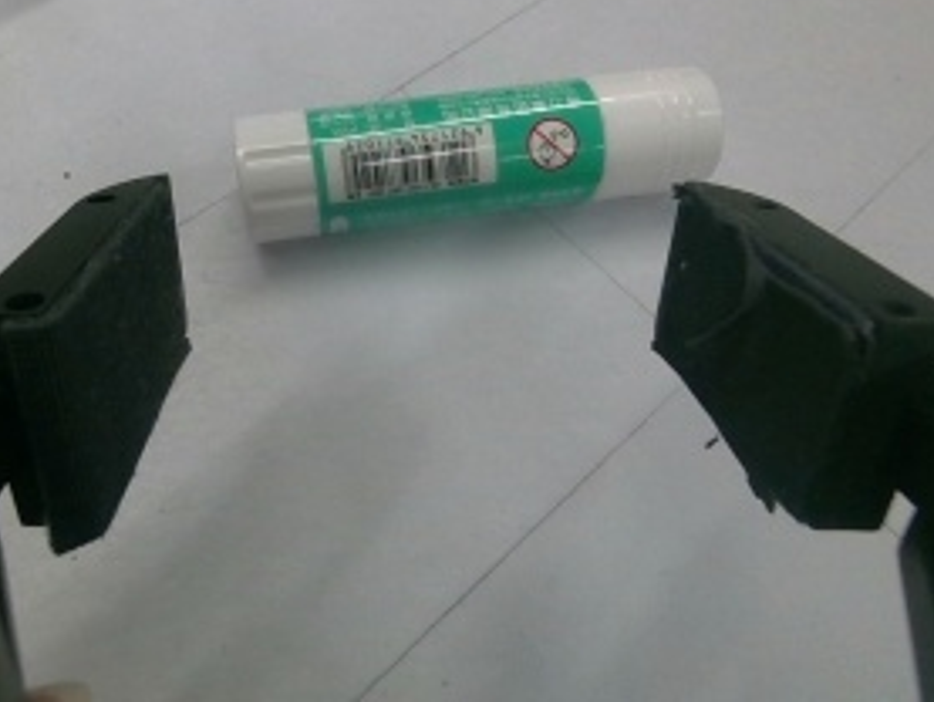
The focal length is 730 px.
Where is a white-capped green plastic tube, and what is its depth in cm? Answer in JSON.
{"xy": [392, 163], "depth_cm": 13.7}
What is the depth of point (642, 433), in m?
0.14
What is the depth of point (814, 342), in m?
0.08
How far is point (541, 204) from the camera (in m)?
0.15
